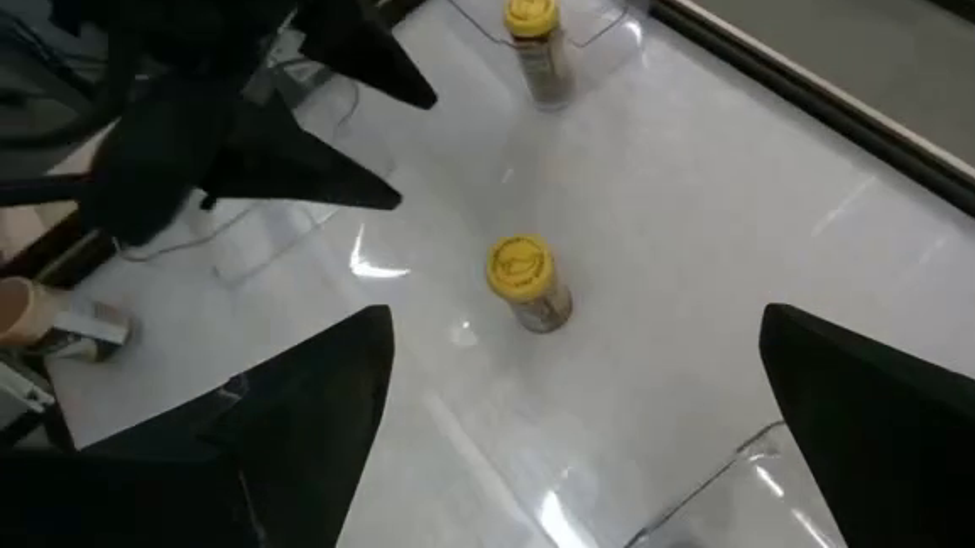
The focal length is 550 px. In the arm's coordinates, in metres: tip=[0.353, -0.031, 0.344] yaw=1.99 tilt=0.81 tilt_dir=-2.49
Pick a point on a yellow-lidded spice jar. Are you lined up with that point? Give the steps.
Yellow-lidded spice jar: pixel (524, 278)
Where the gripper would land if it went straight down: (660, 451)
Offset right in the image ≈ -0.079 m
Offset up in the image ≈ 0.108 m
Image right, in the arm's axes = (cos(yaw), sin(yaw)) = (cos(1.99), sin(1.99)) = (-0.407, 0.913)
Image up, in the arm's axes = (-sin(yaw), cos(yaw)) = (-0.913, -0.407)
Move = offset right × image right + offset up × image up = -0.079 × (-0.407, 0.913) + 0.108 × (-0.913, -0.407) = (-0.066, -0.116) m
Goal = tip + move = (0.353, -0.031) + (-0.066, -0.116) = (0.287, -0.147) m
Distance to move = √((-0.066)² + (-0.116)²) = 0.133 m
Lined up (within 0.02 m)? 0.133 ≥ 0.02, so no
